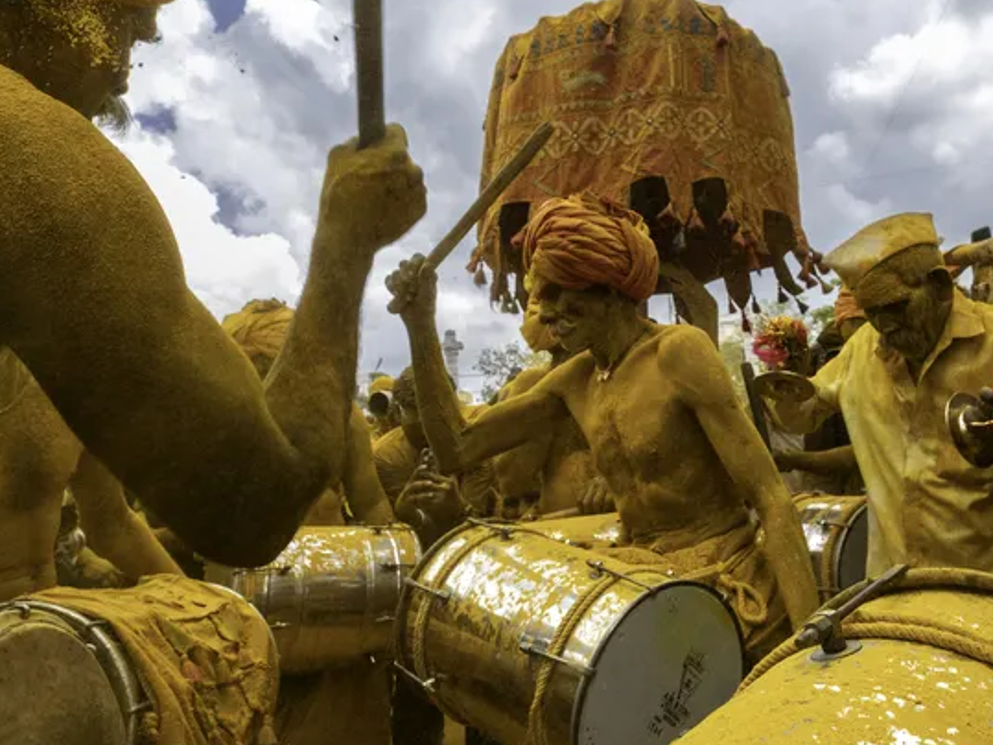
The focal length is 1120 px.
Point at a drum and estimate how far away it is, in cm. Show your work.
Location: (566, 650)
Edges: (404, 605), (728, 697)
Span in pixels = √((728 - 404)² + (697 - 605)²) = 337 px
Actual span ≈ 55.0 cm
Depth = focal length · actual span / span in pixels = 1120 · 55.0 / 337 = 182.8 cm
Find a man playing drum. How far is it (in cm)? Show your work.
Location: (632, 421)
Edges: (527, 227), (782, 637)
Span in pixels = √((782 - 527)² + (637 - 227)²) = 483 px
Actual span ≈ 96.5 cm
Depth = focal length · actual span / span in pixels = 1120 · 96.5 / 483 = 223.8 cm
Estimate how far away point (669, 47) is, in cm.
320.8
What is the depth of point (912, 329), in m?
2.26
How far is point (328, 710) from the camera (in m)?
2.62
